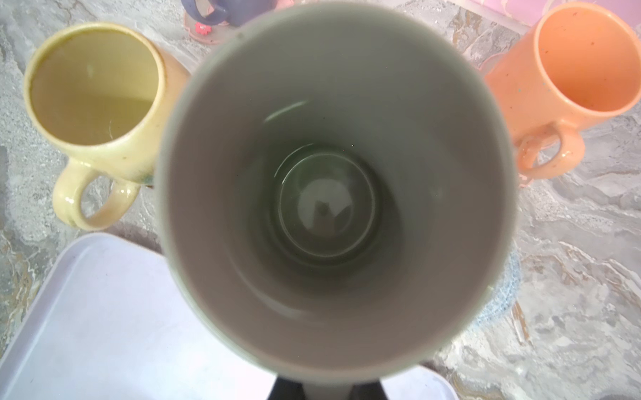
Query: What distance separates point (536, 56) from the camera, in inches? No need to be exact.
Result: About 7 in
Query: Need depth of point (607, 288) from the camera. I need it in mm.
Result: About 244 mm
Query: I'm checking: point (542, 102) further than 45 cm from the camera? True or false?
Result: False
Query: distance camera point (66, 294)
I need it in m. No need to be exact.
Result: About 0.22 m
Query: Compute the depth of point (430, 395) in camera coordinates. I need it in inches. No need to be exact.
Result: About 9 in
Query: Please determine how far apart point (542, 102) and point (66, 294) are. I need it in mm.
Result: About 430 mm
